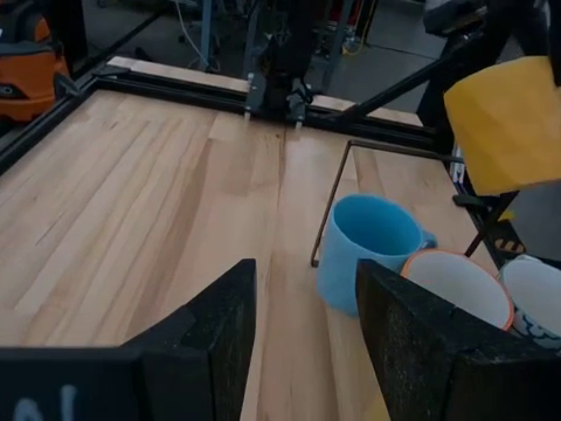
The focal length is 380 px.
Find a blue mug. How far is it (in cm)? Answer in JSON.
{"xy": [373, 232], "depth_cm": 41.3}
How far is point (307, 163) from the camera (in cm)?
69.5
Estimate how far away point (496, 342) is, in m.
0.06
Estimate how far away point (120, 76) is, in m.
0.80
